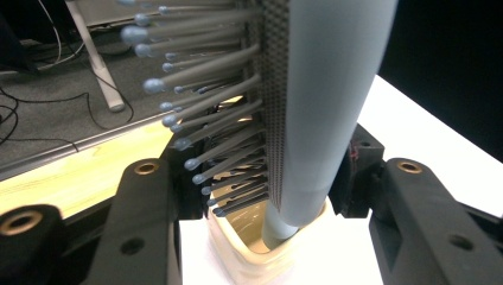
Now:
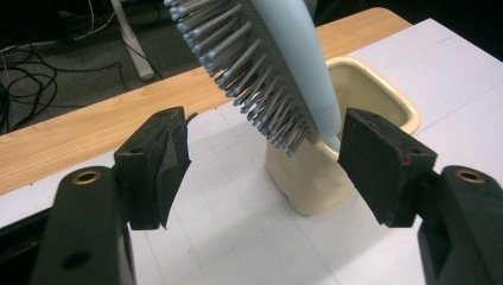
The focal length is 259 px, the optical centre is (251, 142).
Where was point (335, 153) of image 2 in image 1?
[251, 254]
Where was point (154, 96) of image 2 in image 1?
[105, 157]
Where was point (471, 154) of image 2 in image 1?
hidden
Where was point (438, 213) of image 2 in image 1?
on the gripper
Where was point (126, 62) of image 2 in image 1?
[95, 92]
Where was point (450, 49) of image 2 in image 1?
[389, 102]
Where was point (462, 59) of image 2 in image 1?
[399, 113]
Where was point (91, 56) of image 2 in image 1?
[58, 86]
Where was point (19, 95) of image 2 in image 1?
out of view
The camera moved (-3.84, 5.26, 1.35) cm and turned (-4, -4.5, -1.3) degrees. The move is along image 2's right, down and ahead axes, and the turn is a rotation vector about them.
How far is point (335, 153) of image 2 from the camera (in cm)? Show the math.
In image 1: (251, 254)
Lens distortion: small
With the camera's turn undone = (251, 254) rotated by (4, 4.5, 1.3) degrees = (269, 234)
Shift in y = 234 - 153 = 81 px
Pixels from centre = 234 - 142 = 92 px
Depth = (focal length * move down - pixels from centre * move ahead) / shift = (259 * 5.26 - 92 * 1.35) / 81 = (1362.34 - 124.2) / 81 = 1238.14 / 81 = 15.3 cm
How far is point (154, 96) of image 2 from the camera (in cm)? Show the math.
In image 1: (105, 157)
Lens distortion: small
With the camera's turn undone = (105, 157) rotated by (4, 4.5, 1.3) degrees = (131, 136)
Shift in y = 136 - 96 = 40 px
Pixels from centre = 136 - 142 = -6 px
Depth = (focal length * move down - pixels from centre * move ahead) / shift = (259 * 5.26 - (-6) * 1.35) / 40 = (1362.34 - (-8.1)) / 40 = 1370.44 / 40 = 34.3 cm
